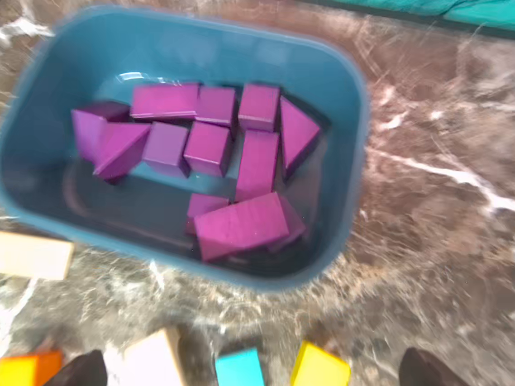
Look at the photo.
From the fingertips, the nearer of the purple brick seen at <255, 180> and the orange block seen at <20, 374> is the purple brick.
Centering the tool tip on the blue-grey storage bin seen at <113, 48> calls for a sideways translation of 0.12m to the left.
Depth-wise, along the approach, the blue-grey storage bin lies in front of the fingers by 0.23m.
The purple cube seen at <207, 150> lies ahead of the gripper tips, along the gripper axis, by 0.16m.
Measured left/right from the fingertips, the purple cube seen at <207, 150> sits 0.03m to the left.
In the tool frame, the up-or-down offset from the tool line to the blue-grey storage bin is 0.08m up.
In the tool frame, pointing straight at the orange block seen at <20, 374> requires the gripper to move down.
